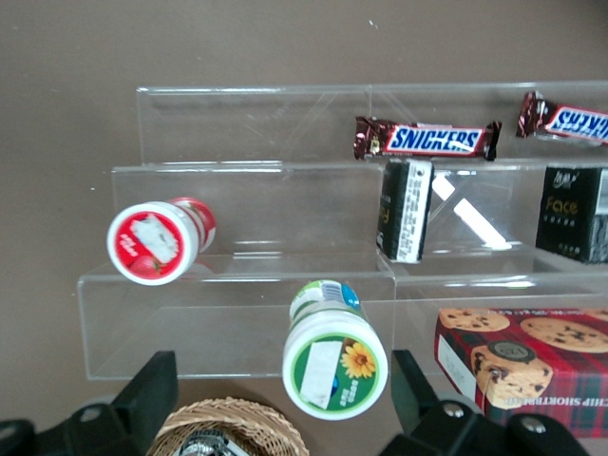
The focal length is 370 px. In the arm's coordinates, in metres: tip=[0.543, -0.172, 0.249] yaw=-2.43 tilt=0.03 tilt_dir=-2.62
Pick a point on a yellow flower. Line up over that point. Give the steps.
Yellow flower: at (357, 360)
Going straight down, the gripper lands at: (293, 245)
Offset right in the image ≈ 0.035 m
Offset up in the image ≈ -0.018 m
Image right, in the arm's axes = (cos(yaw), sin(yaw)) = (cos(-2.43), sin(-2.43)) = (-0.757, -0.653)
Image up, in the arm's axes = (-sin(yaw), cos(yaw)) = (0.653, -0.757)
Move = offset right × image right + offset up × image up = 0.035 × (-0.757, -0.653) + (-0.018) × (0.653, -0.757) = (-0.038, -0.009) m
Goal = tip + move = (0.543, -0.172) + (-0.038, -0.009) = (0.505, -0.181) m
Distance to move = √((-0.038)² + (-0.009)²) = 0.039 m
Lined up already (within 0.02 m)? 0.039 ≥ 0.02, so no
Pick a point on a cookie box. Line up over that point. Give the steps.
Cookie box: at (516, 360)
Going straight down, the gripper lands at: (293, 245)
Offset right in the image ≈ 0.123 m
Offset up in the image ≈ -0.027 m
Image right, in the arm's axes = (cos(yaw), sin(yaw)) = (cos(-2.43), sin(-2.43)) = (-0.757, -0.653)
Image up, in the arm's axes = (-sin(yaw), cos(yaw)) = (0.653, -0.757)
Move = offset right × image right + offset up × image up = 0.123 × (-0.757, -0.653) + (-0.027) × (0.653, -0.757) = (-0.111, -0.060) m
Goal = tip + move = (0.543, -0.172) + (-0.111, -0.060) = (0.432, -0.232) m
Distance to move = √((-0.111)² + (-0.060)²) = 0.126 m
Lined up already (within 0.02 m)? 0.126 ≥ 0.02, so no
